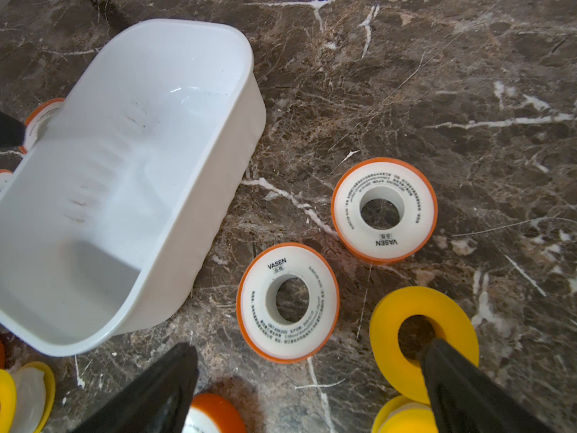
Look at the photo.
So how far away from us is pixel (306, 138) in this picture? I need it in cm.

22.9

Along the viewing direction, how far away is pixel (177, 297)? I need it in cm.

19.3

Tell me how far into the scene pixel (317, 52) sits, measured from the camera. I need it in cm.

25.8

How far is pixel (293, 160) from pixel (306, 138)? I need it in cm.

2.4

